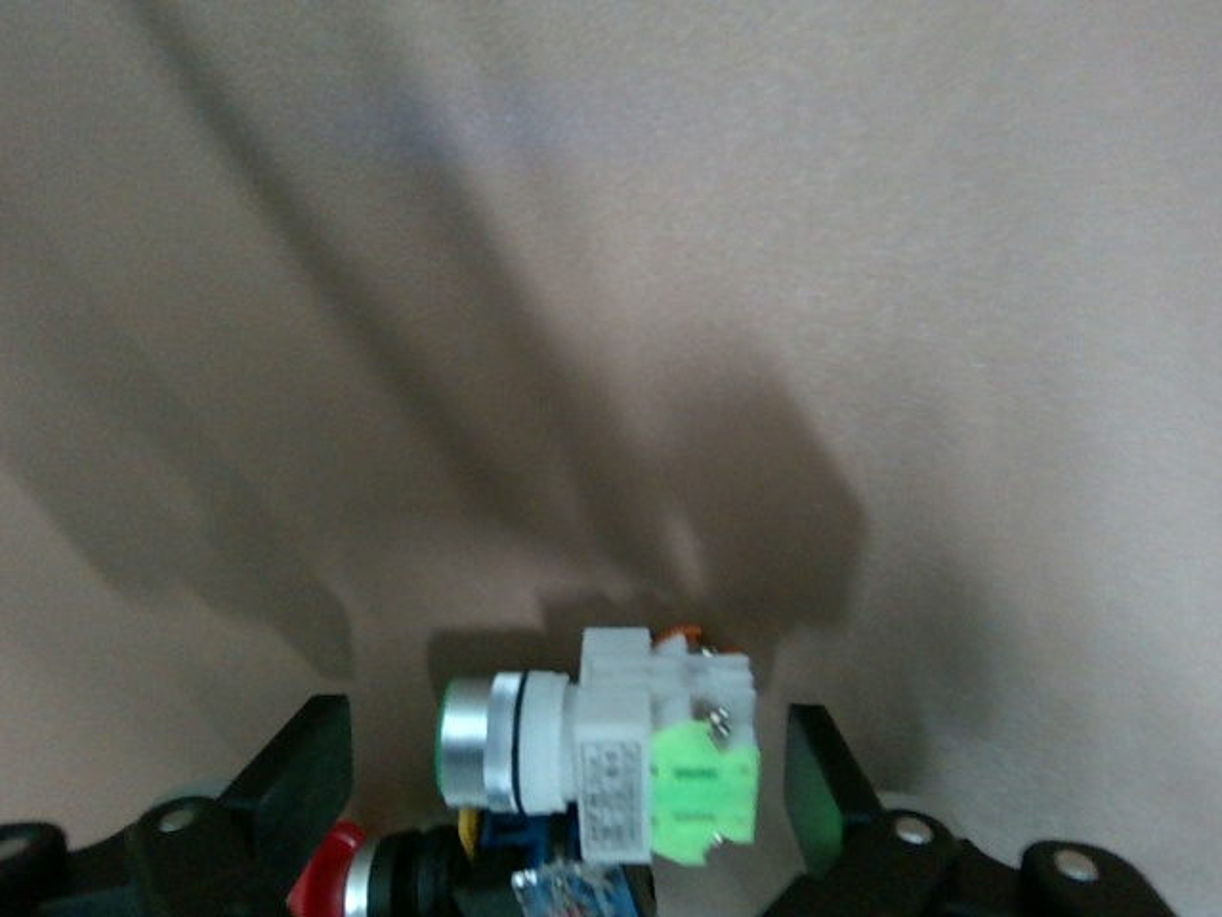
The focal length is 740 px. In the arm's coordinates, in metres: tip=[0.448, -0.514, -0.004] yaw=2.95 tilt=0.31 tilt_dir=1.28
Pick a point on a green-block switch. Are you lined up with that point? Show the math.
Green-block switch: pixel (600, 768)
Where the gripper would land: (570, 746)
Error right in the image ≈ 0.009 m
Error up in the image ≈ 0.016 m (measured parallel to the ground, though from here the point appears below the landing spot)
Image right, in the arm's axes = (cos(yaw), sin(yaw)) = (cos(2.95), sin(2.95)) = (-0.982, 0.190)
Image up, in the arm's axes = (-sin(yaw), cos(yaw)) = (-0.190, -0.982)
Move = error right × image right + error up × image up = 0.009 × (-0.982, 0.190) + 0.016 × (-0.190, -0.982) = (-0.012, -0.014) m
Goal = tip + move = (0.448, -0.514) + (-0.012, -0.014) = (0.436, -0.528) m
Length of the move = √((-0.012)² + (-0.014)²) = 0.018 m
Lined up (within 0.02 m)? 0.018 < 0.02, so yes
